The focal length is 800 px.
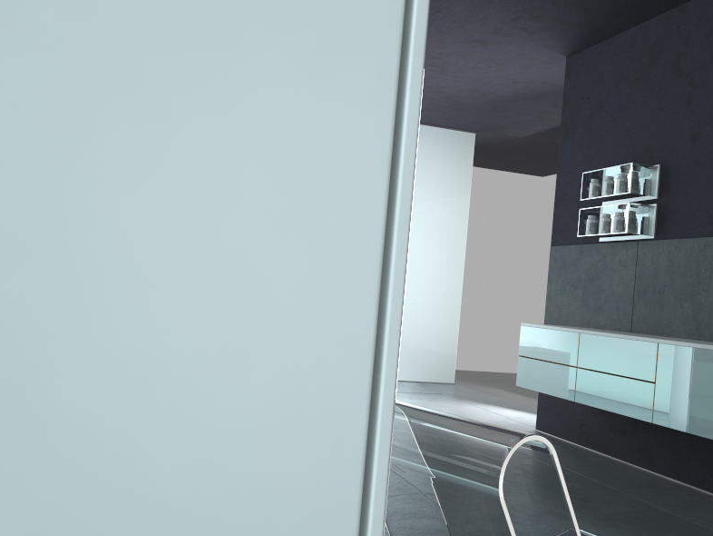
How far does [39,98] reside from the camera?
0.64 metres

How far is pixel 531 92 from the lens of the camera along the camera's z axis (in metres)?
9.57

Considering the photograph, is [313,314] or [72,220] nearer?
[72,220]

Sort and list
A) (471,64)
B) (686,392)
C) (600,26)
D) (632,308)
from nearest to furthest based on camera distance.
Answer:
(686,392) < (632,308) < (600,26) < (471,64)

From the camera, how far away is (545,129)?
37.6 ft

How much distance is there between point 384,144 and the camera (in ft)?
2.38

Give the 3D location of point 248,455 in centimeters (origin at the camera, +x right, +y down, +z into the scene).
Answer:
(-9, 16, 69)

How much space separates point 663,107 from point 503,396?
5.42 m

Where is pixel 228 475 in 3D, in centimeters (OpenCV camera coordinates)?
(-11, 18, 68)

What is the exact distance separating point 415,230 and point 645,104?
207 inches

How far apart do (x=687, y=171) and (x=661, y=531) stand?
297cm

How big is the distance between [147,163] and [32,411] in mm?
217

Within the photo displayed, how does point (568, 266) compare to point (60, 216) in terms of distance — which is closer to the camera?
point (60, 216)

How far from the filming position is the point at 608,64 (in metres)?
7.45

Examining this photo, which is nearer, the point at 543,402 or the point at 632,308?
the point at 632,308

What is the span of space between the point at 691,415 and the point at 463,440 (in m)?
3.26

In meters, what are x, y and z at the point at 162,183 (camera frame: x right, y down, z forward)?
(-0.16, -0.07, 0.67)

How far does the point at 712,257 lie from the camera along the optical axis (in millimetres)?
5870

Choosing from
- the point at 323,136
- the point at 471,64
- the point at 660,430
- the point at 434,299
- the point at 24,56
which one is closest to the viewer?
the point at 24,56

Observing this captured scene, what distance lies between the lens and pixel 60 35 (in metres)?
0.65

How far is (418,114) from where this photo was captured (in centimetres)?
73

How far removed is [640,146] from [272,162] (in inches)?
265

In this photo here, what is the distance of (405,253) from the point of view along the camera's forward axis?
73cm
